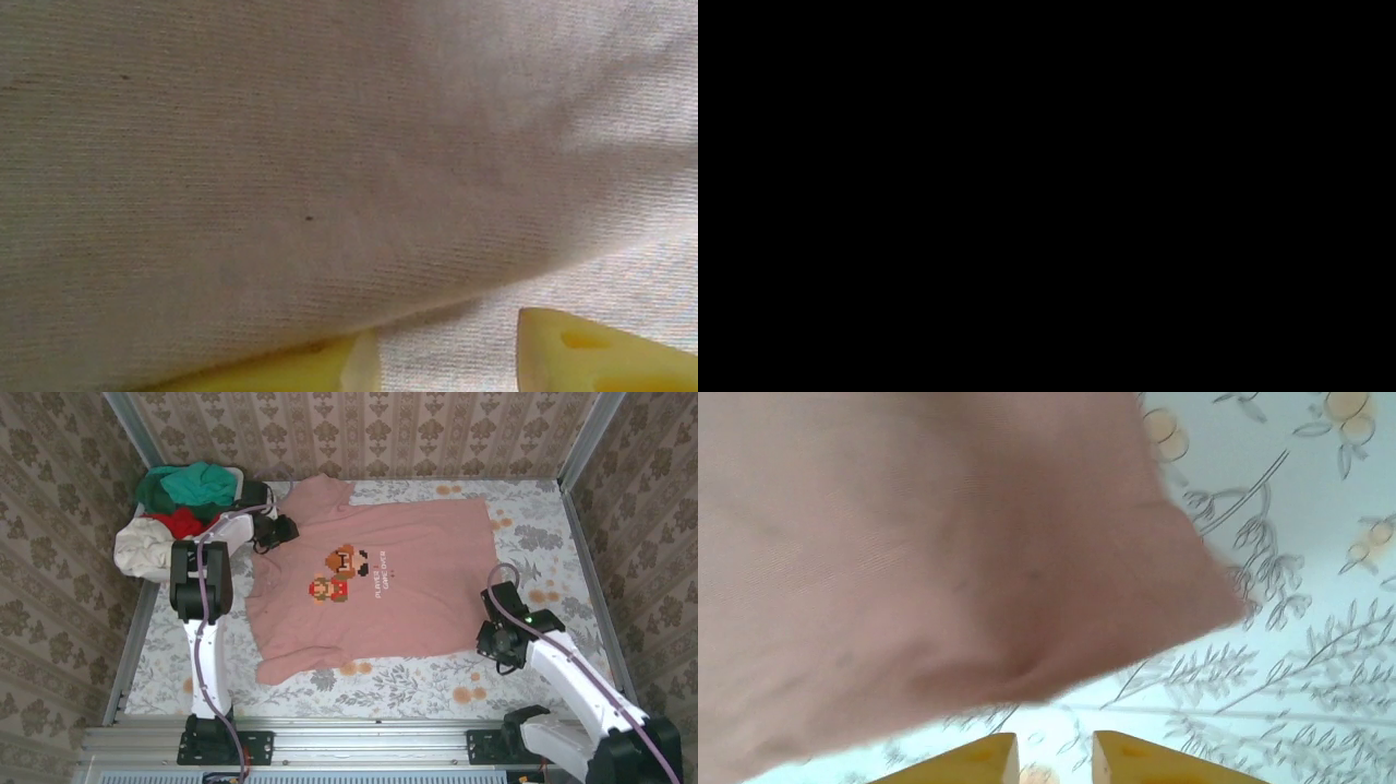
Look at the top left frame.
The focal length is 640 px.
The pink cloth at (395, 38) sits 2 inches from the gripper's fingertips.
